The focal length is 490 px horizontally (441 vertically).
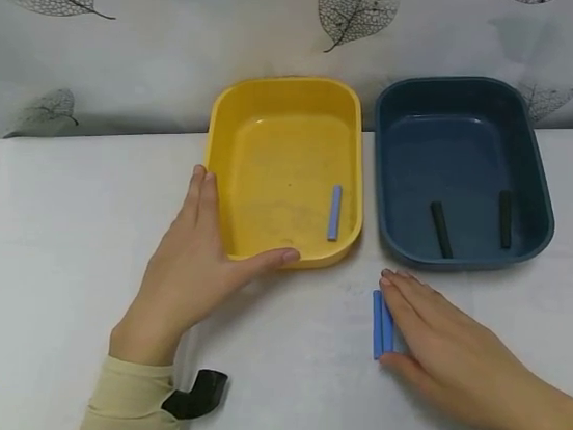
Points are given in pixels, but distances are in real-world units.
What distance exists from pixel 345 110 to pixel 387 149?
0.07 m

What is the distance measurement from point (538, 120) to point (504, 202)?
0.14 m

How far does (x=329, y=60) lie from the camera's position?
1.755 ft

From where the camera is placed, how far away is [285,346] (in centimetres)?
48.4

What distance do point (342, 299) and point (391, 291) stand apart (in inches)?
3.40

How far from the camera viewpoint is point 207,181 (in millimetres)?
492

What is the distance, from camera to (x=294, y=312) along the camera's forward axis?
19.73 inches

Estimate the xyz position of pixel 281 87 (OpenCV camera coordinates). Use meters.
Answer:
(-0.005, -0.164, 0.566)

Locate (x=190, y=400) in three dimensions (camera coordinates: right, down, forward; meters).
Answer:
(-0.078, 0.170, 0.423)

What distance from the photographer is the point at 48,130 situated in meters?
0.69

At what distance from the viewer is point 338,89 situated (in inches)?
21.79

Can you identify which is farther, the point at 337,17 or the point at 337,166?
the point at 337,166

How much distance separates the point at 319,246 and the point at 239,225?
0.10m

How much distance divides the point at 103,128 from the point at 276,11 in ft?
1.15

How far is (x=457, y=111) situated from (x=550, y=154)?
0.399ft

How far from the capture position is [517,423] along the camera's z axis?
0.32 metres

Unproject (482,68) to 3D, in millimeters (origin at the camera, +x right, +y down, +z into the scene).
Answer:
(213, -178, 510)

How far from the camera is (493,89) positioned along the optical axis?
0.57 metres

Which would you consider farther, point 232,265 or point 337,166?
point 337,166

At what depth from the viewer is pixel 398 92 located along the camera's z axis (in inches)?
22.93
